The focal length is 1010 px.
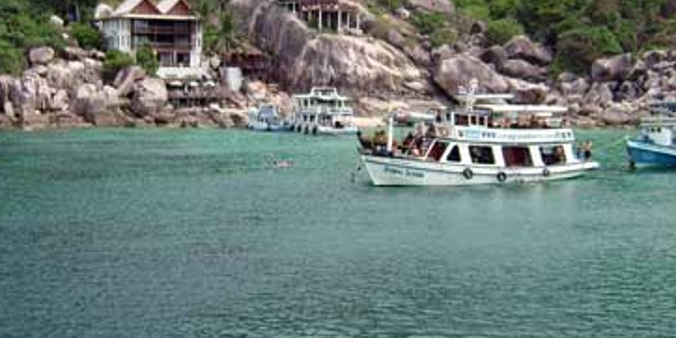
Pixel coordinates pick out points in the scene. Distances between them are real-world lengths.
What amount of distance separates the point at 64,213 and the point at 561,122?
27432mm

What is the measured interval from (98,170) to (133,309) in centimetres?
3025

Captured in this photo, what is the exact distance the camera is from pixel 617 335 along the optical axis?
23.7 metres

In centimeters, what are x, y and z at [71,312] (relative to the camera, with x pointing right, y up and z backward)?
(-663, -359, -2495)

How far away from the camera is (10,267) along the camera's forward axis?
29.9 m

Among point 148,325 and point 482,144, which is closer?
point 148,325

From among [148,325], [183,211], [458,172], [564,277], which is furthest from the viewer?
[458,172]

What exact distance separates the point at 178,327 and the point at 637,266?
15075 millimetres

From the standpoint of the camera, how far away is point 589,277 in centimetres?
2962

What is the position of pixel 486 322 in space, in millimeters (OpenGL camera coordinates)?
(3572, -3689, -24500)

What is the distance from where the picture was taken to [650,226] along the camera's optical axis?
38826 mm

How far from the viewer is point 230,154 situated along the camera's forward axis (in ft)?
216

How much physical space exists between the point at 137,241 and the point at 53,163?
2513 cm

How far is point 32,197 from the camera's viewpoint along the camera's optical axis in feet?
146

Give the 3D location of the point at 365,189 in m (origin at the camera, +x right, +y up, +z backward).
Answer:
(1.29, -0.98, -48.48)

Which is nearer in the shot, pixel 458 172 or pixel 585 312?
pixel 585 312

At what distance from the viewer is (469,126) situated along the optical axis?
4934 cm

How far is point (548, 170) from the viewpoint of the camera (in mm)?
51566

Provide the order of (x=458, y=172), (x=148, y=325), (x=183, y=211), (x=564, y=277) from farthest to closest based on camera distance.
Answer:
(x=458, y=172) → (x=183, y=211) → (x=564, y=277) → (x=148, y=325)

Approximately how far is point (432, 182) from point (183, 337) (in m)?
27.6

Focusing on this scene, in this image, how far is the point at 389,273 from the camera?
97.6 ft

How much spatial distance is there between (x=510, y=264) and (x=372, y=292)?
5.91 meters

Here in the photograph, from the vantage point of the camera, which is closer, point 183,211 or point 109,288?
point 109,288
